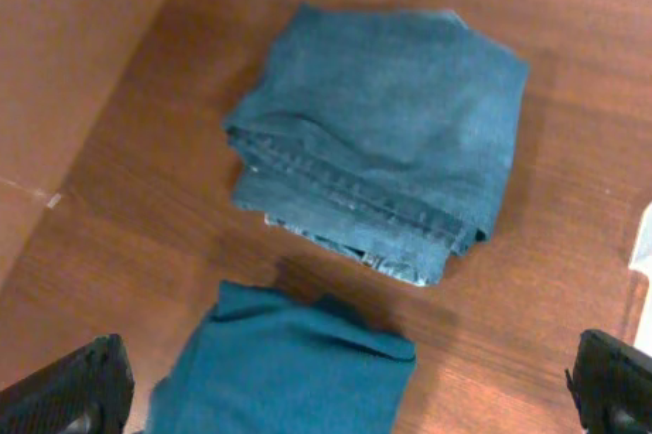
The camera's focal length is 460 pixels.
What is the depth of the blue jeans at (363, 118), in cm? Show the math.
Actual span ≈ 25.0 cm
Opposite edges: (263, 75), (506, 181)
Span in pixels = sqrt((506 - 263)^2 + (181 - 75)^2) = 265 px
Depth = focal length * actual span / span in pixels = 460 * 25.0 / 265 = 43.4 cm
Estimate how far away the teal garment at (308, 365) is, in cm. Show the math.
Actual span ≈ 20.7 cm
Opposite edges: (176, 365), (415, 365)
Span in pixels = 415 - 176 = 239 px
Depth = focal length * actual span / span in pixels = 460 * 20.7 / 239 = 39.8 cm
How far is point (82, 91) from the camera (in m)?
0.52
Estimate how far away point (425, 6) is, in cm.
51.7
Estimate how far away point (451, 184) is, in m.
0.39
